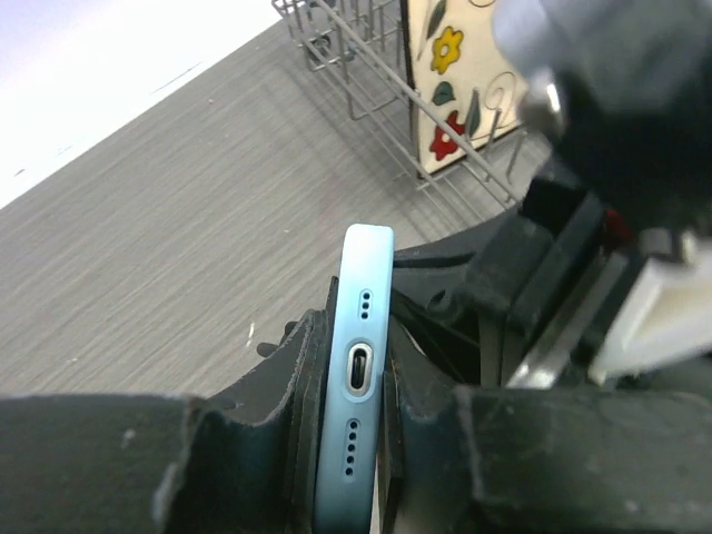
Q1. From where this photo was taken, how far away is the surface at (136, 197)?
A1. around 49 centimetres

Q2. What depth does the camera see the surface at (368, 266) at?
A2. around 10 centimetres

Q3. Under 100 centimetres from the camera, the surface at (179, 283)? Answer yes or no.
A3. yes

